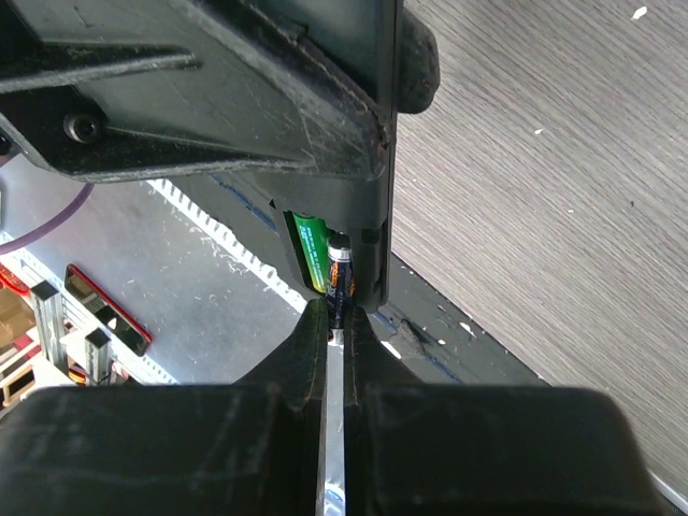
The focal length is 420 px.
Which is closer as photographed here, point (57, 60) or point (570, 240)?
point (57, 60)

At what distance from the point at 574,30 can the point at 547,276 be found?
0.14m

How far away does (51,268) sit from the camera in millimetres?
628

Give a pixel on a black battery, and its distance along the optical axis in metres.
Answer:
[340, 282], 0.130 metres

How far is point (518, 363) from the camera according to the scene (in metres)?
0.31

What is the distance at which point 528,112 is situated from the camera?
0.714 feet

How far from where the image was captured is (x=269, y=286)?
39.9cm

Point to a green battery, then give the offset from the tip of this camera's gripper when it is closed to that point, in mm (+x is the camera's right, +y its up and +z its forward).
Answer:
(311, 249), offset (-8, 20, -22)

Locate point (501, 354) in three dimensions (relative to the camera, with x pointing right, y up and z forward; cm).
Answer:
(11.6, -7.2, 31.3)

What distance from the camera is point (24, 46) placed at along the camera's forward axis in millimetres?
84

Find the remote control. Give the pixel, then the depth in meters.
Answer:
(323, 140), 0.073 meters

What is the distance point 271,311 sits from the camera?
418 mm

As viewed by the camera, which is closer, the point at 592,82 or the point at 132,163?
the point at 132,163

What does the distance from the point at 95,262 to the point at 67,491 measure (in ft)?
1.98

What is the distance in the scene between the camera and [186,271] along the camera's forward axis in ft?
1.49

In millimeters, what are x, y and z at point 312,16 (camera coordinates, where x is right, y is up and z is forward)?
(-5, 37, 64)

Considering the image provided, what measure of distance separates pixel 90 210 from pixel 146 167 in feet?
1.52

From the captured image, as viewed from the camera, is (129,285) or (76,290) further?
(76,290)

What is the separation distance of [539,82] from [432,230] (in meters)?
0.11

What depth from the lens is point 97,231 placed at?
0.50m
